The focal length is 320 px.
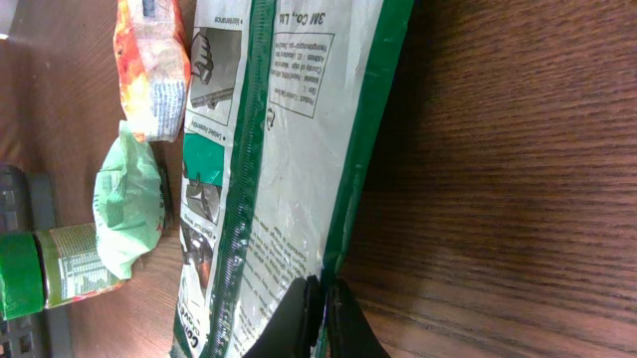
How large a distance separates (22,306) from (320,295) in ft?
0.92

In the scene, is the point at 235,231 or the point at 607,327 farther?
the point at 235,231

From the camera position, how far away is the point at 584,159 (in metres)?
0.07

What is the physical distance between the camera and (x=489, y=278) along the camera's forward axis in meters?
0.09

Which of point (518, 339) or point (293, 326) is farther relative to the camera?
point (518, 339)

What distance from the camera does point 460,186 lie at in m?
0.09

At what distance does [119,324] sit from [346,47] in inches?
14.78

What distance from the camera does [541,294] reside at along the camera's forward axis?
0.271 feet

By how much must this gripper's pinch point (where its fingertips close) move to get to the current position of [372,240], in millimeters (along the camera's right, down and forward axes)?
(21, -13, 21)

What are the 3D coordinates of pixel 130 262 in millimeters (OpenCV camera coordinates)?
(-144, 66, 249)

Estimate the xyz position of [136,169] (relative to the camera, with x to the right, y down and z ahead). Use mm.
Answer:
(-112, -5, 201)

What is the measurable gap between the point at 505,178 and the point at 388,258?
0.05 meters

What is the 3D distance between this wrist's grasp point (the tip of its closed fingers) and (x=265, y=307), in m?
0.04

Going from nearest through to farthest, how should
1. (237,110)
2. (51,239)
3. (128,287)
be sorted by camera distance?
1. (237,110)
2. (51,239)
3. (128,287)

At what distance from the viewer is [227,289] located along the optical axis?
5.82 inches

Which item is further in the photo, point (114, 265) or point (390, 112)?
point (114, 265)

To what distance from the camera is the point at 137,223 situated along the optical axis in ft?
0.64

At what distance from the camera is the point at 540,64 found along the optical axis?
0.260 feet

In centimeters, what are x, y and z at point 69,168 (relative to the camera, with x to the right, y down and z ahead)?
(-32.8, -1.2, 42.6)

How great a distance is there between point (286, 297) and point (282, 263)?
0.04m

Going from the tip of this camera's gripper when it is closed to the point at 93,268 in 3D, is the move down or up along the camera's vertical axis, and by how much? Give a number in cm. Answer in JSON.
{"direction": "down", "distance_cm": 4.1}

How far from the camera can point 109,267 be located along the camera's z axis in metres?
0.24

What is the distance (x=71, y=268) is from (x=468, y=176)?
302mm

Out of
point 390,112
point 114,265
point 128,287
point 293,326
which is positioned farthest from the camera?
point 128,287

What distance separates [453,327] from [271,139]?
8.7cm

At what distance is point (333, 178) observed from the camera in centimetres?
9.4

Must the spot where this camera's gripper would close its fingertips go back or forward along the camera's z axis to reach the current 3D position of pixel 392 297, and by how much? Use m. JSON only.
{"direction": "forward", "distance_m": 0.018}
